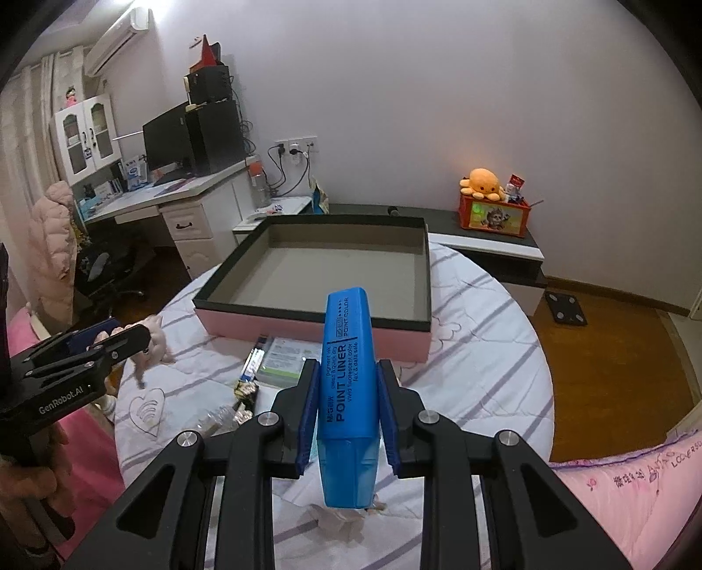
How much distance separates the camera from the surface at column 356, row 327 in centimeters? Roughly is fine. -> Approximately 12cm.
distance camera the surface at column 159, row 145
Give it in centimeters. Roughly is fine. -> I'd estimate 119cm.
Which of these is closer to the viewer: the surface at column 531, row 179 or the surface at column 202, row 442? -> The surface at column 202, row 442 is closer to the camera.
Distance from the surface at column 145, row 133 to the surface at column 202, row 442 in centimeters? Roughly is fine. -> Estimated: 203cm.
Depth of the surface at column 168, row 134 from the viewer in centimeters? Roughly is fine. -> About 113cm.
